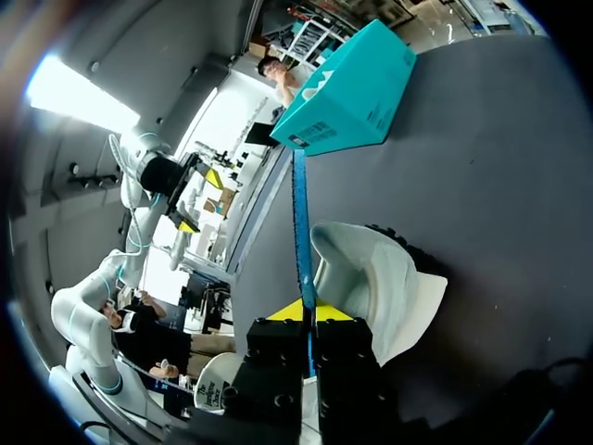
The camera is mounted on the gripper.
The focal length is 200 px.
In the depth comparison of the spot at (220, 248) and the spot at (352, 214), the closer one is the spot at (352, 214).
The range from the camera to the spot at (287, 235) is 48.6 cm.
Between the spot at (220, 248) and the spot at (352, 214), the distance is 434.6 cm.
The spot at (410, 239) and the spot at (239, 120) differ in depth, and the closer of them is the spot at (410, 239).
